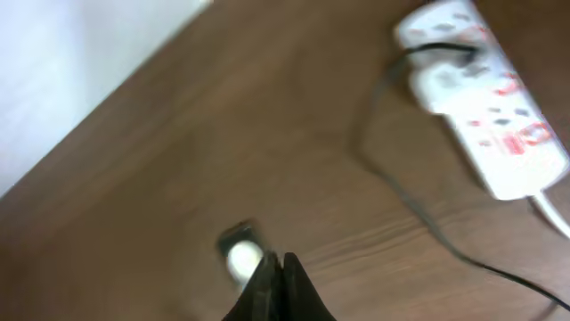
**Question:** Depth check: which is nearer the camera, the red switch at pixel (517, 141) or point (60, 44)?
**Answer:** the red switch at pixel (517, 141)

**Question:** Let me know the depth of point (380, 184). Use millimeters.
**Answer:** 349mm

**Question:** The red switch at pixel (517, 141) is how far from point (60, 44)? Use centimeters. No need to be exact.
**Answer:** 56cm

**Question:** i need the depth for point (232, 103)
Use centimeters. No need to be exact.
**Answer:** 43cm

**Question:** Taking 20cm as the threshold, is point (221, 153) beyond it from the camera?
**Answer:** yes

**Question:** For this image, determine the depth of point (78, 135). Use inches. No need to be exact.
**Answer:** 22in

